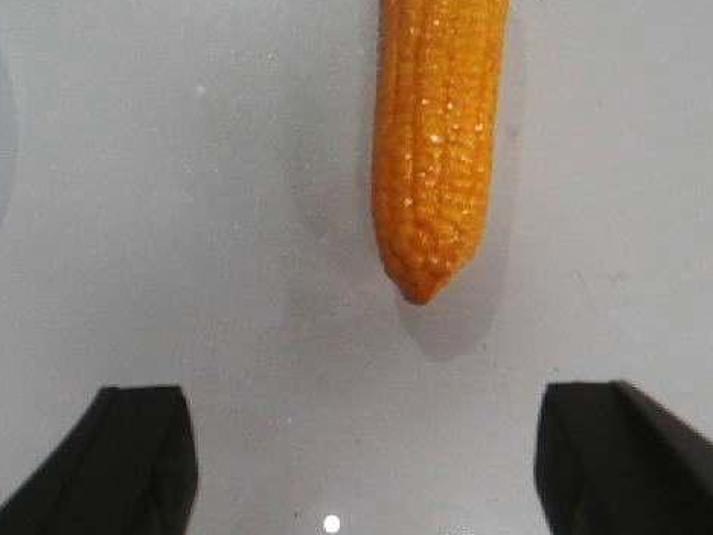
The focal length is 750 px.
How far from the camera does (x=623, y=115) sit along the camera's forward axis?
0.888 feet

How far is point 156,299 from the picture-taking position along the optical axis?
0.875 feet

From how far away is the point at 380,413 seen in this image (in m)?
0.259

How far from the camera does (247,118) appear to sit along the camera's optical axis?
275mm

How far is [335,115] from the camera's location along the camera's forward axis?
27.4 centimetres

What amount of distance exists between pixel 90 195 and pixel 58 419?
0.261ft

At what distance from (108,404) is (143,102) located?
0.195 meters

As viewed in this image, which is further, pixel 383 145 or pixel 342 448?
pixel 342 448

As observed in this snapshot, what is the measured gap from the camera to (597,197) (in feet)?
0.876

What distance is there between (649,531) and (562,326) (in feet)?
0.595

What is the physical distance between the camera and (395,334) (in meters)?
0.263

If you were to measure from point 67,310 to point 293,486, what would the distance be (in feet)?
0.331

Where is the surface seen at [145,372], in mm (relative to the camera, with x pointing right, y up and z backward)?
(-74, -37, -263)

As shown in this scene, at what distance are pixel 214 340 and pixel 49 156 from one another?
0.303 feet

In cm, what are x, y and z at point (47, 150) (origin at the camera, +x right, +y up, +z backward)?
(-11.4, 4.3, -27.5)

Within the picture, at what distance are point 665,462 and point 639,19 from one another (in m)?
0.227

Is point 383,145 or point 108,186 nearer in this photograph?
point 383,145

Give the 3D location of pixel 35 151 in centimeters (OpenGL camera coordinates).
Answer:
(-11.8, 4.3, -27.5)

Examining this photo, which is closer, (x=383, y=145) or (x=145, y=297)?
(x=383, y=145)

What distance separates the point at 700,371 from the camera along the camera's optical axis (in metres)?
0.258

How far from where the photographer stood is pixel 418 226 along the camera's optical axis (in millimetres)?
228
